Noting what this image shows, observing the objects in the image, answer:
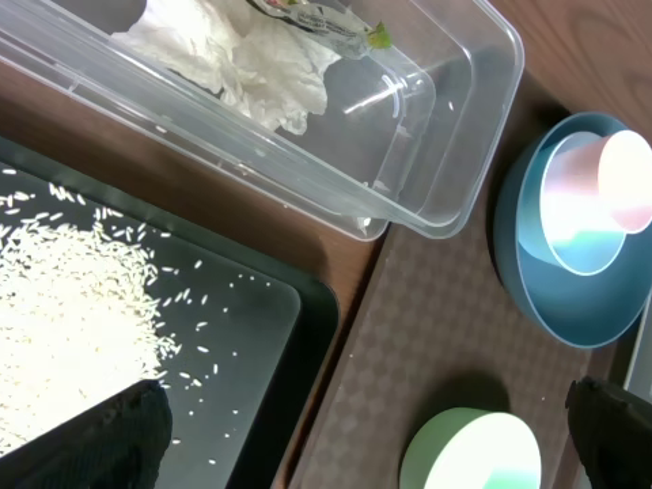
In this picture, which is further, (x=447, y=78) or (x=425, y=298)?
(x=425, y=298)

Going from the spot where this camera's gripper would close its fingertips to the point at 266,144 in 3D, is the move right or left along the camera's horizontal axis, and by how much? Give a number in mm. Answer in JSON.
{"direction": "left", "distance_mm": 34}

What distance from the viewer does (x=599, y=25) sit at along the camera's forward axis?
1.400 ft

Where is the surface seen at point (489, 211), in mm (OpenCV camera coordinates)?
(141, -29, 370)

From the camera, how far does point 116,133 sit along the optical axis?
0.843 ft

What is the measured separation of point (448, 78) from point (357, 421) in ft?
0.828

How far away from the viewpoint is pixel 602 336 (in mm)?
372

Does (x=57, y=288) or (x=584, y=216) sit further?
(x=584, y=216)

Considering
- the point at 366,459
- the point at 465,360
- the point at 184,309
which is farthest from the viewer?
the point at 465,360

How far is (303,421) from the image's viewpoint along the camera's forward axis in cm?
30.9

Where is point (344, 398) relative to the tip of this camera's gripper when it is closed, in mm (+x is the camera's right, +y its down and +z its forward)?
(6, 78, 224)

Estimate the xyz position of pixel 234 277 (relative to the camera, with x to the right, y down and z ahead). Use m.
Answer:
(-0.057, 0.021, 0.284)

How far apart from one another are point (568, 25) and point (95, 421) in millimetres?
495

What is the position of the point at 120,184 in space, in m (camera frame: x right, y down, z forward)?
(-0.115, -0.034, 0.259)

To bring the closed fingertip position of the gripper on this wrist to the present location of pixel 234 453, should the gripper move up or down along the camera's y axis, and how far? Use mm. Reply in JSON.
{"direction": "down", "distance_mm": 100}

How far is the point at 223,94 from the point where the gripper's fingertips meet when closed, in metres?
0.201

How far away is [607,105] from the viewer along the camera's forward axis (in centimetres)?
43.6

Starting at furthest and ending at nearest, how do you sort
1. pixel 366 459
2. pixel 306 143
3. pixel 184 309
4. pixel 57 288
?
pixel 366 459
pixel 306 143
pixel 184 309
pixel 57 288

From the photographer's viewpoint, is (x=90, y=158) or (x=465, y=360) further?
(x=465, y=360)

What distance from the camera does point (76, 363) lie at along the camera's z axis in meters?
0.251

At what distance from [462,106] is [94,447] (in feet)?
0.843

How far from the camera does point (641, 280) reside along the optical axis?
15.60 inches

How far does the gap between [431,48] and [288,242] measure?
0.158 metres

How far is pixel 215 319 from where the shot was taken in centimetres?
28.1

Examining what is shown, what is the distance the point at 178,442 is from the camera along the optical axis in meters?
0.274

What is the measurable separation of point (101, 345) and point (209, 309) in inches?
2.38

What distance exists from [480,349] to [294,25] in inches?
11.34
